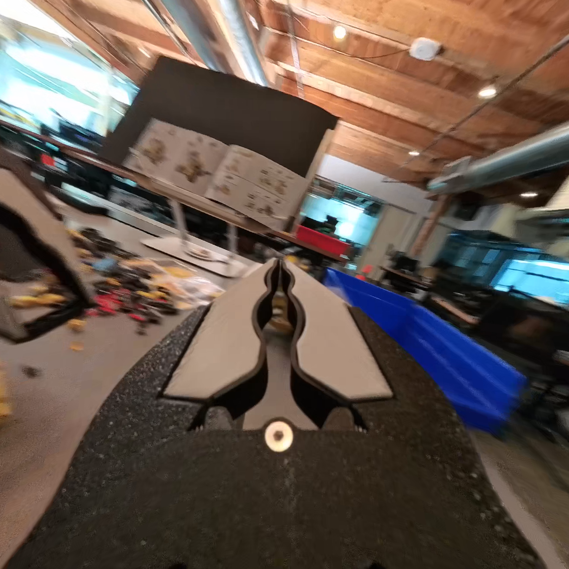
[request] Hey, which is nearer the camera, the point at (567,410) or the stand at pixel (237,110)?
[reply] the stand at pixel (237,110)
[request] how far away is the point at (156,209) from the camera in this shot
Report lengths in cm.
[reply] 403 cm
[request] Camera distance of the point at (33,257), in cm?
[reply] 16 cm
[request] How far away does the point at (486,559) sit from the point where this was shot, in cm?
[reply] 4 cm
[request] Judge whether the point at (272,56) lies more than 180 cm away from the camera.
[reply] yes
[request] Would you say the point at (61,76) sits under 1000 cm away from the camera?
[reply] yes
